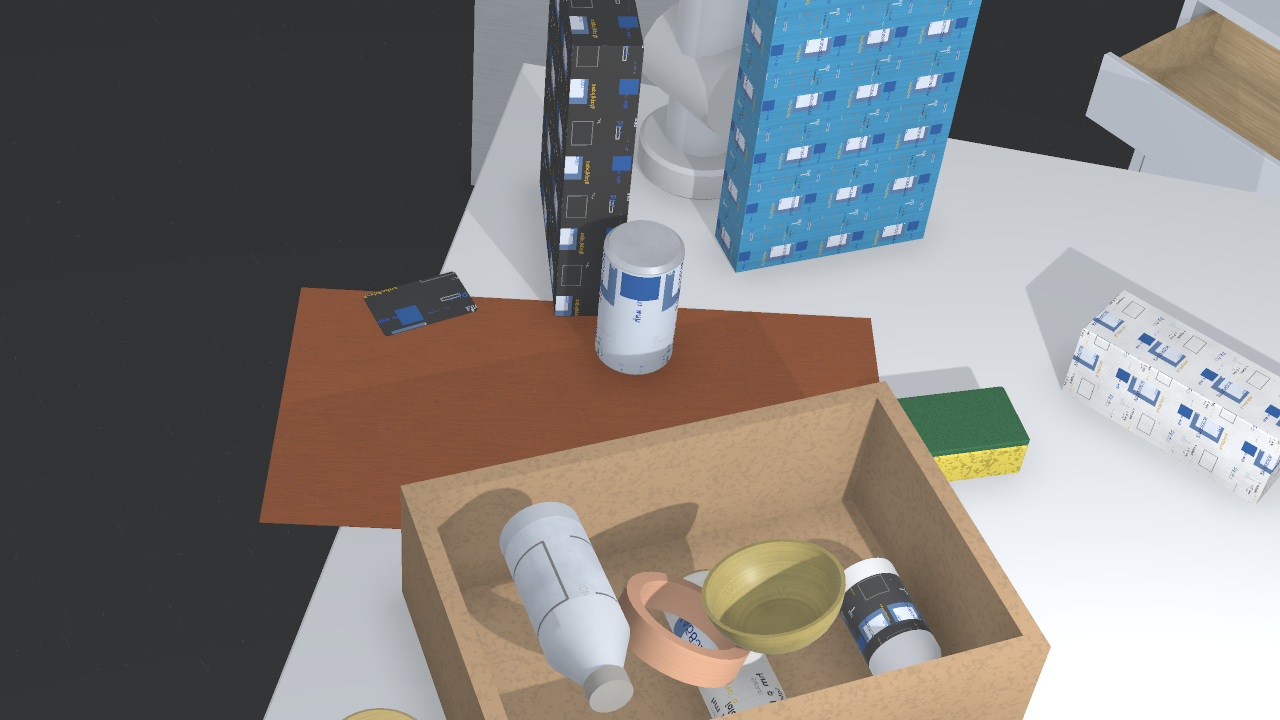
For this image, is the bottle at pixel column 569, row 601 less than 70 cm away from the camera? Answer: nope
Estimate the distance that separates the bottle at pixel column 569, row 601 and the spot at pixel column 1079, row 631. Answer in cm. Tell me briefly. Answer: Around 43 cm.
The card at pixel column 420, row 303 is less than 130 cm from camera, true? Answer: nope
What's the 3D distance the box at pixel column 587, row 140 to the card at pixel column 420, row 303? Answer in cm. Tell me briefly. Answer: Approximately 23 cm.
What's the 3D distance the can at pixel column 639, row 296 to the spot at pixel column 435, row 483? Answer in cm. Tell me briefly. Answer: ~28 cm
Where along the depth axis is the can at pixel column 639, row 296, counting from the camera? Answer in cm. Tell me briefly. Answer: Maybe 152 cm.
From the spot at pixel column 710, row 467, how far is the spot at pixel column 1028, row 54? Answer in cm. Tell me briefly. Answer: Close to 226 cm.
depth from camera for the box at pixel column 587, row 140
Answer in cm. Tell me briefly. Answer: Roughly 149 cm.
